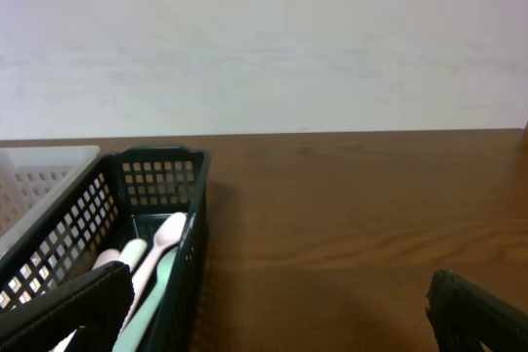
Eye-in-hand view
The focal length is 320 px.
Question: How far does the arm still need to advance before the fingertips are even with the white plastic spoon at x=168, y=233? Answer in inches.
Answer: I'd say 8.1 in.

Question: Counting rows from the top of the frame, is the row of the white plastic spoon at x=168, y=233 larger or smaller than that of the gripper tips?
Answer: The row number is smaller for the white plastic spoon at x=168, y=233.

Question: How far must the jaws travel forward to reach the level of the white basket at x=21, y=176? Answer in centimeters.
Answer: About 25.1 cm, forward only.

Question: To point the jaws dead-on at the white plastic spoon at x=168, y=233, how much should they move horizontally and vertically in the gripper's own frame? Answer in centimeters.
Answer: To center the white plastic spoon at x=168, y=233 on the tool axis, the gripper moves 11.7 cm left and 12.4 cm down.

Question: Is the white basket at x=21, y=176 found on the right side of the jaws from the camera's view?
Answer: No

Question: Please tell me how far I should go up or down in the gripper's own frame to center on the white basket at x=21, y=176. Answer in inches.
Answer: For the arm to point straight at the white basket at x=21, y=176, its up/down shift in gripper coordinates is 3.1 in down.

